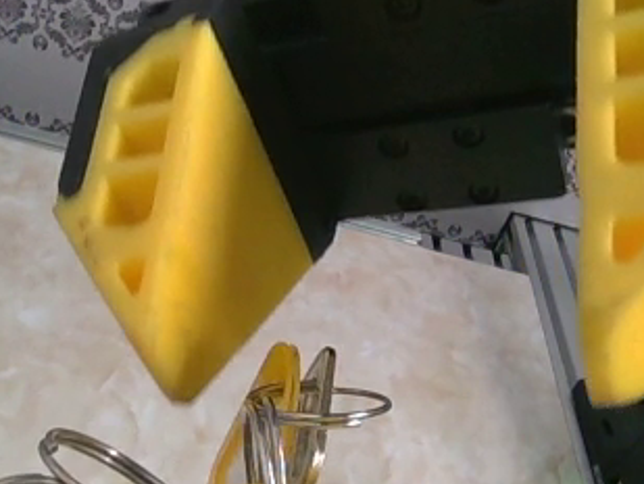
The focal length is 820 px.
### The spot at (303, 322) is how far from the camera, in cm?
59.7

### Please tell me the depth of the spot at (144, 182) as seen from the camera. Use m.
0.132

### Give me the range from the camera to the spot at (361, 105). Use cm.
17.1

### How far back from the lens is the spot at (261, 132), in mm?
157

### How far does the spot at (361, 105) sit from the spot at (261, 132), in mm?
25

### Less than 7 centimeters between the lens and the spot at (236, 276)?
no

